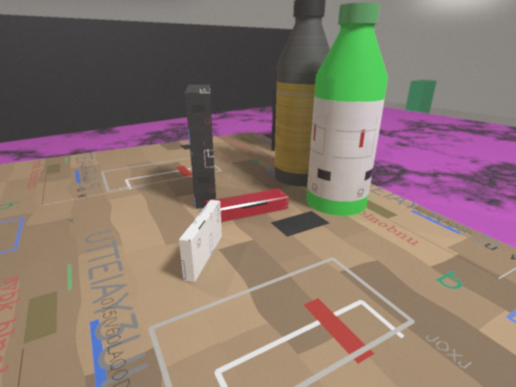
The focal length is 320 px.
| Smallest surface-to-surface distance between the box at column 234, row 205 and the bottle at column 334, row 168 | 0.9 in |
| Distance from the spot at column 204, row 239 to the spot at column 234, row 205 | 2.7 in |
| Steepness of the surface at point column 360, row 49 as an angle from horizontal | 64° |
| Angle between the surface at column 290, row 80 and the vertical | 0° |
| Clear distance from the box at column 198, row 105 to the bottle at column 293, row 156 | 2.8 in |
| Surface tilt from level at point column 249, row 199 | 1° |
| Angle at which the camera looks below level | 25° |
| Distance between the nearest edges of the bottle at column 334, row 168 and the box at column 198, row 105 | 3.5 in |
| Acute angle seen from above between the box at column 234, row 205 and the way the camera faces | 67° |
